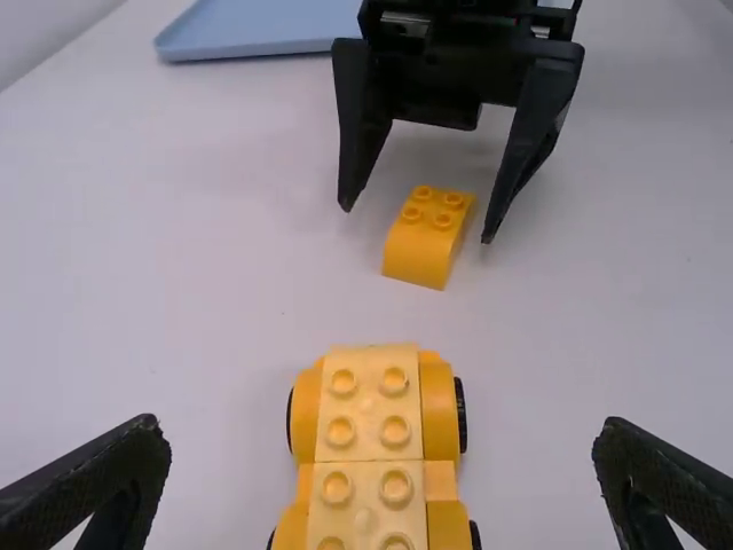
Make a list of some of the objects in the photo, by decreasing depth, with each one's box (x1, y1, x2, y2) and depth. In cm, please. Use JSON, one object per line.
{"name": "blue plastic tray", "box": [153, 0, 361, 62], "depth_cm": 48.2}
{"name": "orange toy brick", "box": [383, 186, 475, 290], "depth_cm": 21.2}
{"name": "yellow toy car", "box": [267, 345, 481, 550], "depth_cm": 13.3}

